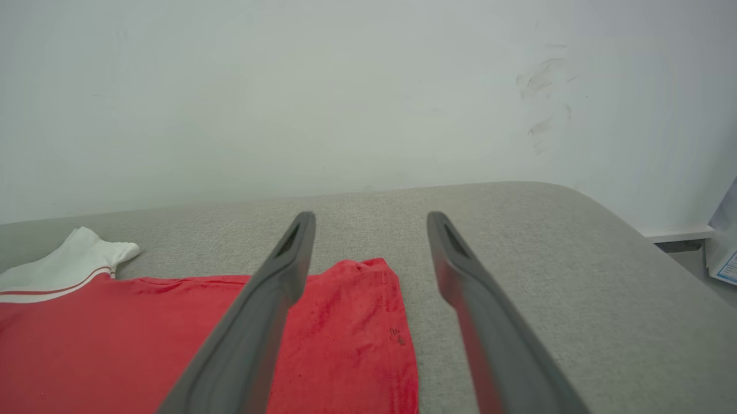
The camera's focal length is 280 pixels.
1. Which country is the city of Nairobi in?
Nairobi is in Kenya.
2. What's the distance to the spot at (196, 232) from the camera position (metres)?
Somewhere near 0.35 metres.
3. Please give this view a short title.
Red Cloth on a Grey Surface
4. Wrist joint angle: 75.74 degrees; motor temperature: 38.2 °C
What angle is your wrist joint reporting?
My wrist joint is reporting an angle of 75.74 degrees.
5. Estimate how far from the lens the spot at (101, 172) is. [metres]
It's about 0.61 metres away.
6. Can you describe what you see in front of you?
A grey surface with a rounded far corner stands against a pale wall that has some scuff marks. A red piece of fabric lies on the left and centre, with a white part with a red stripe at the far left. Two dark gripper fingers reach in from the bottom of the view.
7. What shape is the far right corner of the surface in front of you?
Rounded
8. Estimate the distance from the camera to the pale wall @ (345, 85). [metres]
I'd estimate 0.51 metres.
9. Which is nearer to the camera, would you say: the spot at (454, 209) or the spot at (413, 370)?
It's the spot at (413, 370).
